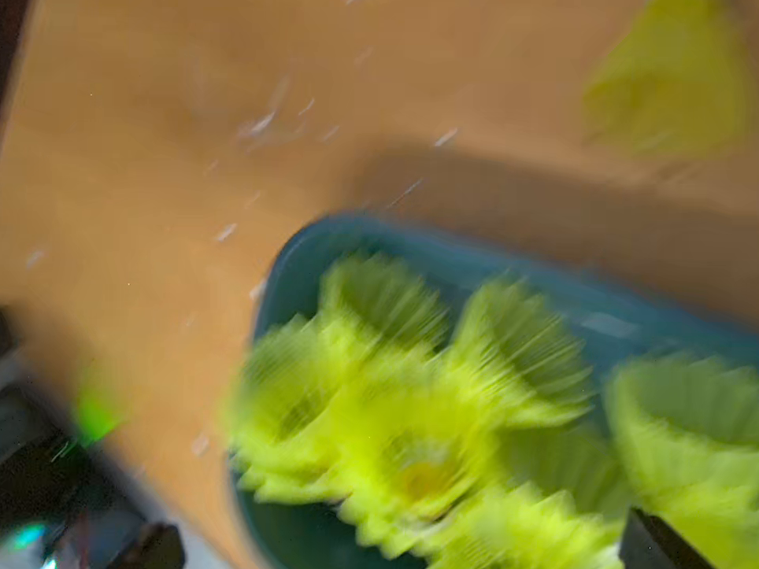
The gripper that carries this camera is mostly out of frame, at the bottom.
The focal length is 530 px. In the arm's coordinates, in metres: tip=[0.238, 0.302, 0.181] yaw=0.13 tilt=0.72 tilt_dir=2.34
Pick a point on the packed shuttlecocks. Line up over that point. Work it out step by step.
Packed shuttlecocks: at (440, 459)
Spot straight below the gripper: (539, 417)
Error right in the picture ≈ -0.038 m
Error up in the picture ≈ -0.017 m
Picture right, in the arm's axes = (cos(yaw), sin(yaw)) = (cos(0.13), sin(0.13)) = (0.992, 0.130)
Picture up, in the arm's axes = (-sin(yaw), cos(yaw)) = (-0.130, 0.992)
Move = error right * picture right + error up * picture up = -0.038 * (0.992, 0.130) + (-0.017) * (-0.130, 0.992) = (-0.035, -0.022) m
Target = tip + move = (0.238, 0.302) + (-0.035, -0.022) = (0.203, 0.280) m
Length of the move = sqrt((-0.035)^2 + (-0.022)^2) = 0.041 m
Lined up already (within 0.02 m)? 0.041 >= 0.02, so no
